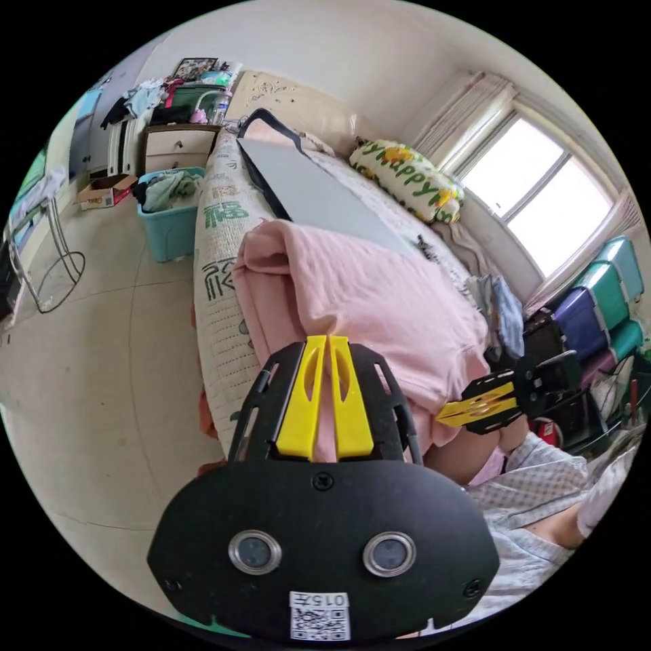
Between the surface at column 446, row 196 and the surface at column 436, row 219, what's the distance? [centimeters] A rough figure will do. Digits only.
25
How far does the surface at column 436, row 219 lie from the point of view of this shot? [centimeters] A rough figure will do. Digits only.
140
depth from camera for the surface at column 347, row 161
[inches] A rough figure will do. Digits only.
58
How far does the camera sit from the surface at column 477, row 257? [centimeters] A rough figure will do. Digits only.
126
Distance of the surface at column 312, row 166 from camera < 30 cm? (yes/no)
no
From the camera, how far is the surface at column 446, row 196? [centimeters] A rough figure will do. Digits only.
117
